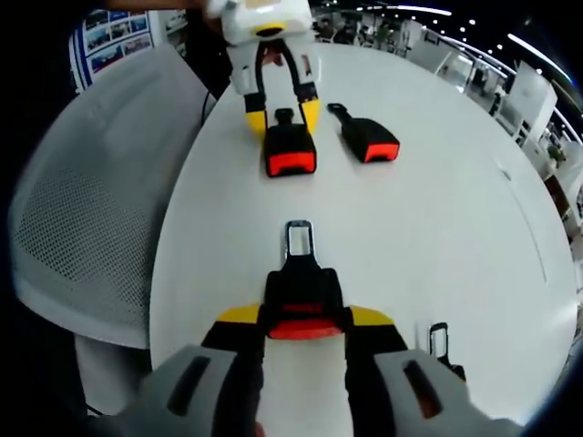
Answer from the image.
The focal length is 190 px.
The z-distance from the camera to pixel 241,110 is 274 mm.
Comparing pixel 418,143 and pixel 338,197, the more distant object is pixel 418,143.
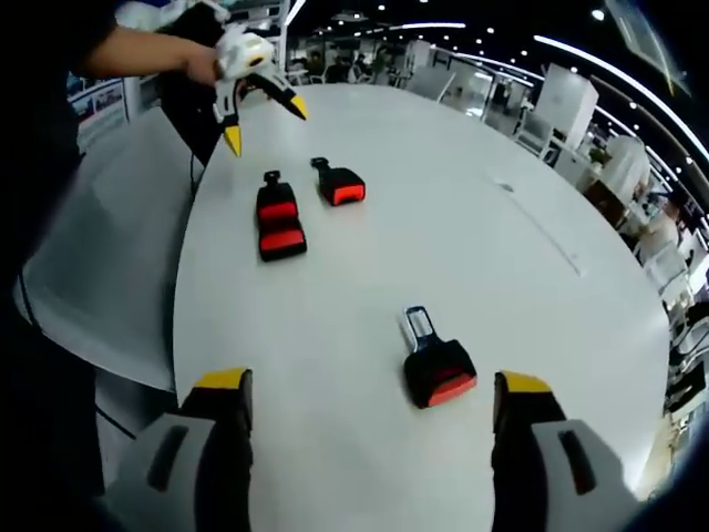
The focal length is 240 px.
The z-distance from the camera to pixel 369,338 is 199 mm.
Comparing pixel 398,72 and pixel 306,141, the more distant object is pixel 398,72.
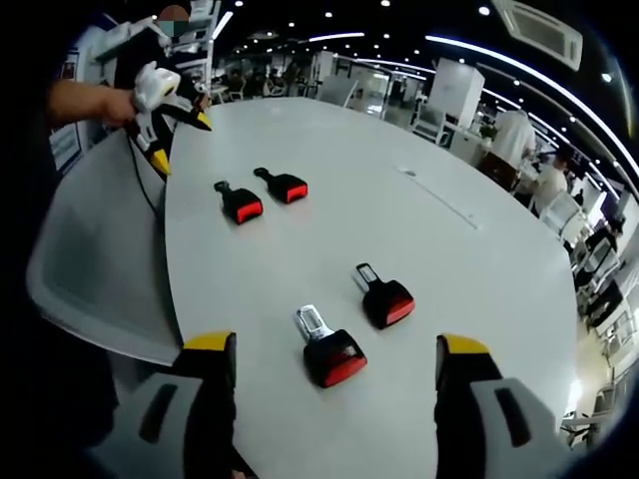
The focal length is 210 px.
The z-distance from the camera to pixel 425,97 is 3480 mm.
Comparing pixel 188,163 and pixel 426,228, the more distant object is pixel 188,163.
